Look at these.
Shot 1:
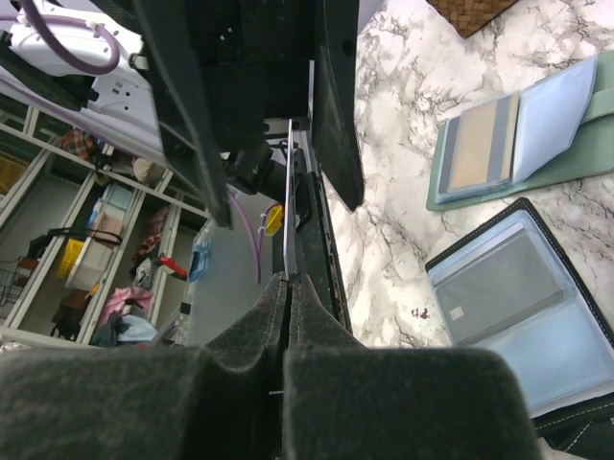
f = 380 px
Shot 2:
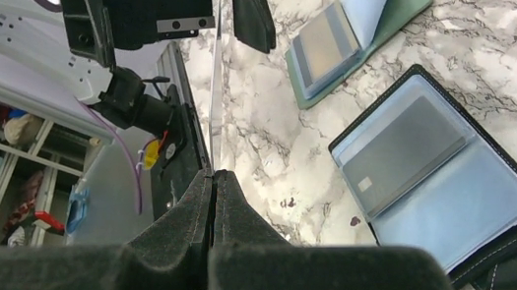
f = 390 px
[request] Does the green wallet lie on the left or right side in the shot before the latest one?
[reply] right
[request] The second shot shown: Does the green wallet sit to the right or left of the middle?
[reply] right
